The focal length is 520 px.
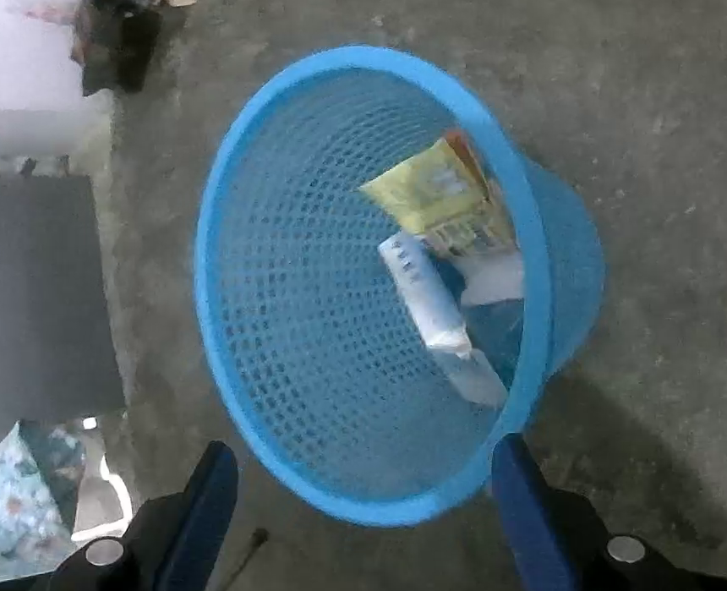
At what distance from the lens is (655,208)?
13.26 inches

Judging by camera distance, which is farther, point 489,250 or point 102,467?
point 102,467

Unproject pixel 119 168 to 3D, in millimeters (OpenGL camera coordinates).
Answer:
(-499, 265, -966)

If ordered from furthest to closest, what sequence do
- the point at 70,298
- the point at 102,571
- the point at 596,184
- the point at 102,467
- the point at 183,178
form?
the point at 102,467 > the point at 70,298 > the point at 183,178 > the point at 596,184 > the point at 102,571

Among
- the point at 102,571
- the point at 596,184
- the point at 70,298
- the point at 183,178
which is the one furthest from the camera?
the point at 70,298

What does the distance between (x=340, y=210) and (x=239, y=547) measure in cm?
64.0

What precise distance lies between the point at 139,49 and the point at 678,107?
0.872 metres

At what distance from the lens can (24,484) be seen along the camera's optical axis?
492 millimetres

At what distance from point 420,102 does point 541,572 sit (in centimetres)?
25.6

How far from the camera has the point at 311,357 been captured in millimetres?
376

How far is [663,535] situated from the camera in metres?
0.344

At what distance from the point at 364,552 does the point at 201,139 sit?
0.619 metres

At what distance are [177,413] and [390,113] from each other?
0.734m

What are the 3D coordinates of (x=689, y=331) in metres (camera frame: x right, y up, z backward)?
(0.239, -0.023, -0.328)

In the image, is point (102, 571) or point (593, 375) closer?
point (102, 571)

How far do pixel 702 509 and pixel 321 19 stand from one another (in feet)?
2.037

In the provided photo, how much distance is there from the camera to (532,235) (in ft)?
0.586

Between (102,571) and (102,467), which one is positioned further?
(102,467)

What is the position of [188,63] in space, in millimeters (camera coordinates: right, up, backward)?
(-280, 378, -753)

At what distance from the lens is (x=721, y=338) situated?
1.020 ft

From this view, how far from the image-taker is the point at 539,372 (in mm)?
183

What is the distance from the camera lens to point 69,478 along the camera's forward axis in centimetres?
54.9

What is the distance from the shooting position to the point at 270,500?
2.274 ft
